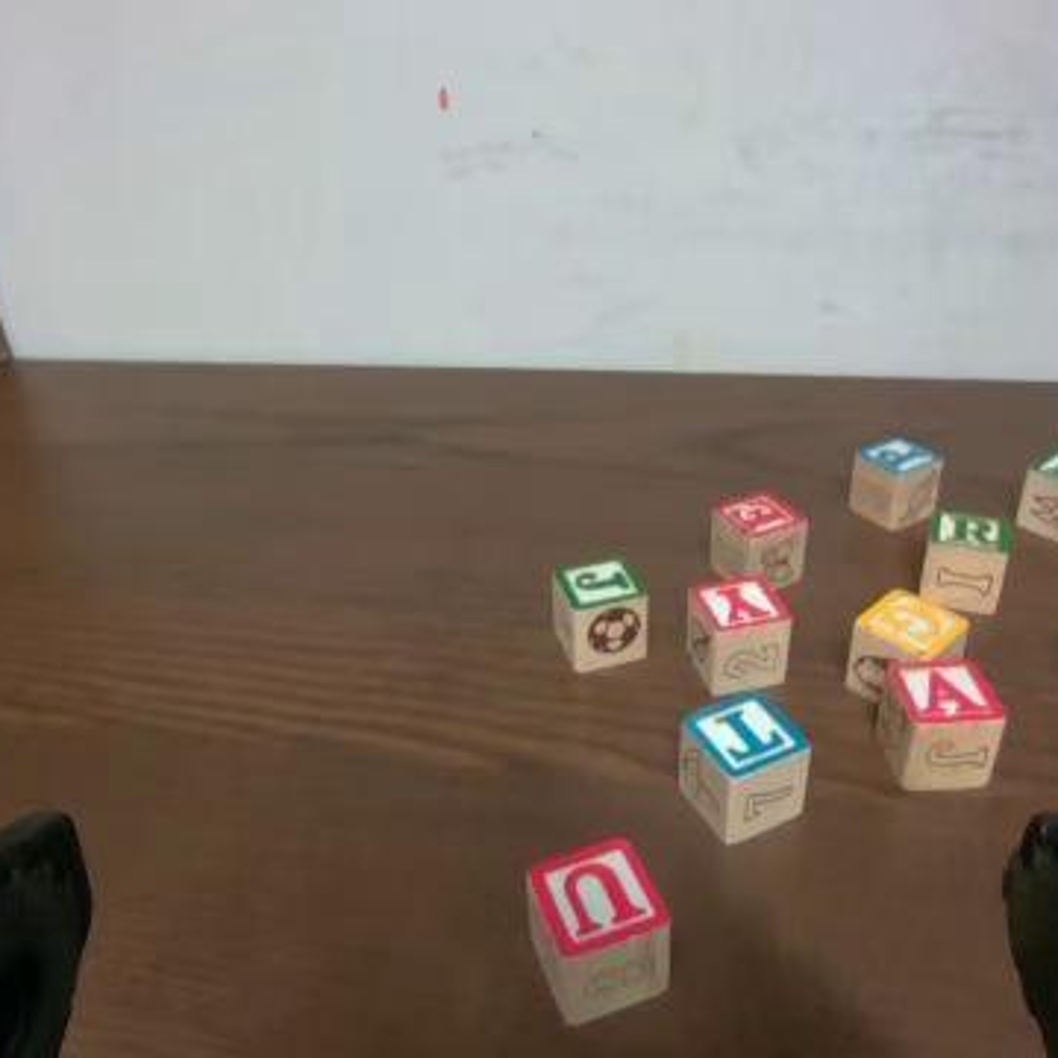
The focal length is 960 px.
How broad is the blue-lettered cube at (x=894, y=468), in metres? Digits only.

0.038

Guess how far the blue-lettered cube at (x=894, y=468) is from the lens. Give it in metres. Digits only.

0.430

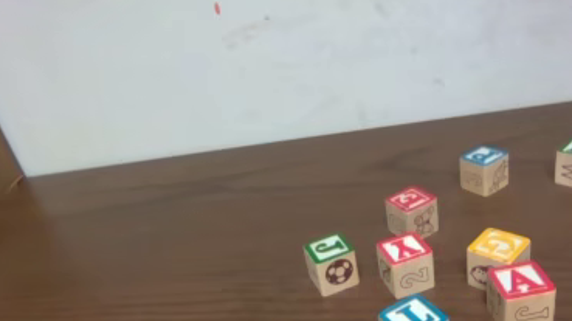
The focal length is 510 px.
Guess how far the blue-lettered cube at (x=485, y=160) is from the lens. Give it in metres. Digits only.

0.421

